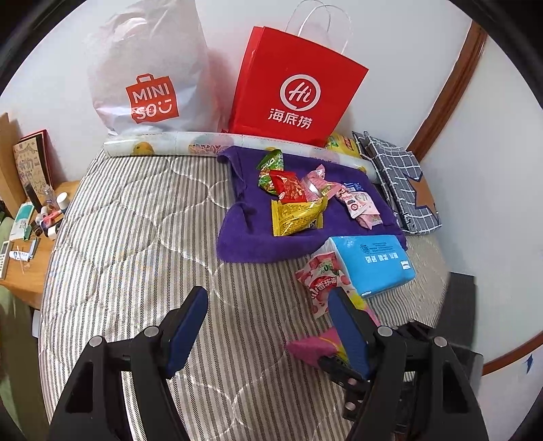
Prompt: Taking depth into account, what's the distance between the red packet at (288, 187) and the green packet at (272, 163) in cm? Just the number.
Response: 6.0

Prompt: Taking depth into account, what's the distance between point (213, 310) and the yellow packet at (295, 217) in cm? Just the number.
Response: 16.1

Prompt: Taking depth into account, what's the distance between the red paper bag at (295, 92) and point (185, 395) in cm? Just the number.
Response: 50.2

